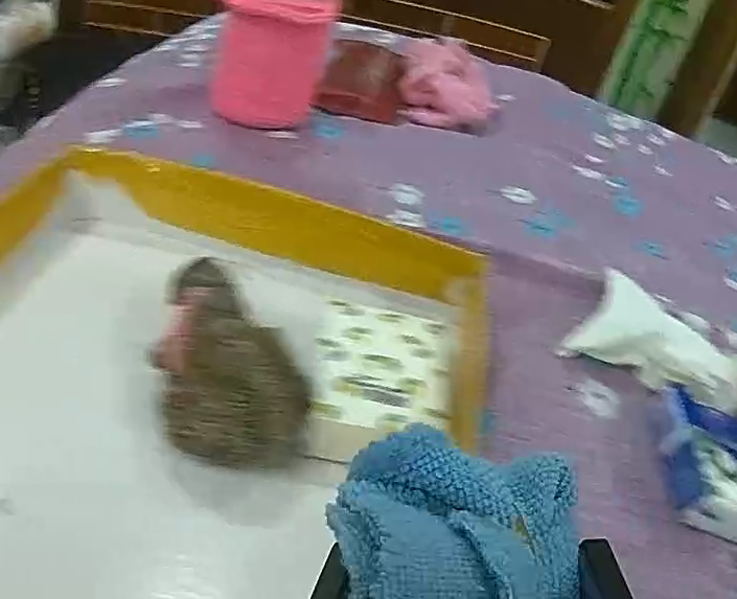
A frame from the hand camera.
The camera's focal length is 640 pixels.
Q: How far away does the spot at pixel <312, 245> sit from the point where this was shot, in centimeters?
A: 35.4
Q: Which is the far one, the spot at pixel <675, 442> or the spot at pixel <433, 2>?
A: spot at pixel <433, 2>
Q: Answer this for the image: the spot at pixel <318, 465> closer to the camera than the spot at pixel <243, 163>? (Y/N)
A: Y
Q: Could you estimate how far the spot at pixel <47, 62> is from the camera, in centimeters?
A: 112.9
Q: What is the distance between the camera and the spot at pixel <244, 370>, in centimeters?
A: 23.9
